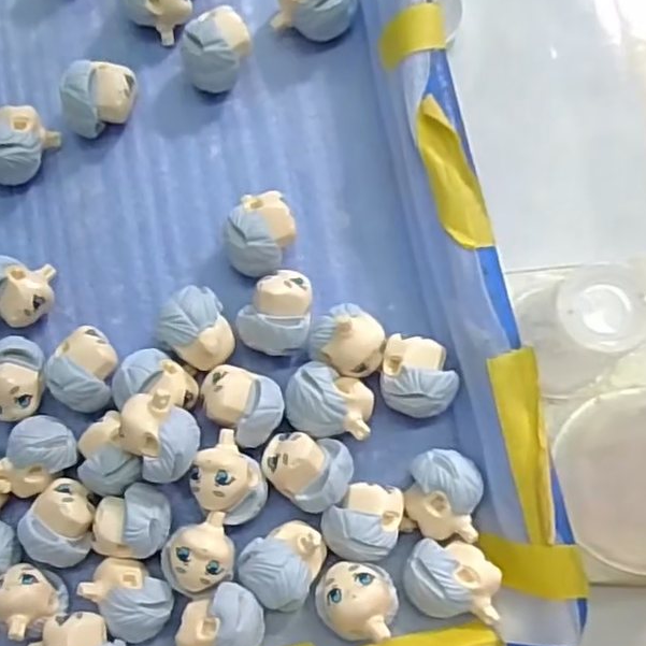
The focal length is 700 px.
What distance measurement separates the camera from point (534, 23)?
295 mm

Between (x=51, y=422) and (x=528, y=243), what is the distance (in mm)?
178

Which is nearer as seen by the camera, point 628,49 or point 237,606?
point 237,606

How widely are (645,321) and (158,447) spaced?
14.2cm

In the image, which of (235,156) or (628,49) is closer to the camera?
(235,156)

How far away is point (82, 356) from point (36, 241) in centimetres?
5.6

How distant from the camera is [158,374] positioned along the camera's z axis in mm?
222

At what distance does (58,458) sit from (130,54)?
157 mm

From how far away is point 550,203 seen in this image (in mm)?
276

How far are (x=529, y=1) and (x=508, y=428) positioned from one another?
0.17 metres

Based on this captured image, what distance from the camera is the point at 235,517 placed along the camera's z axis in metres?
0.22

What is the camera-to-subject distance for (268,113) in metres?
0.27

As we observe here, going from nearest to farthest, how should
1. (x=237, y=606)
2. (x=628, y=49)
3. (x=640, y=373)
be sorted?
(x=237, y=606) → (x=640, y=373) → (x=628, y=49)

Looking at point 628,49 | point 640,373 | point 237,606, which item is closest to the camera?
point 237,606

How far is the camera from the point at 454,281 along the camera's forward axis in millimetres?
235

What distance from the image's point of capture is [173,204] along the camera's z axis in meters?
0.26

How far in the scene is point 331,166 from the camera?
268 millimetres

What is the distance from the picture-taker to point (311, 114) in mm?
274

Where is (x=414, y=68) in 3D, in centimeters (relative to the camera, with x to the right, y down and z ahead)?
(2.6, -7.9, 24.9)

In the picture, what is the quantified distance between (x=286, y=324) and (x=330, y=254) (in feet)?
0.13

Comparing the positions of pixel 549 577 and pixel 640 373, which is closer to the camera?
pixel 549 577

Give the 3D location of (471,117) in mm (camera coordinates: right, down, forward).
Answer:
(50, -71, 282)

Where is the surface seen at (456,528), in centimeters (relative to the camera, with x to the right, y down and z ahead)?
(3.9, 6.5, 21.8)
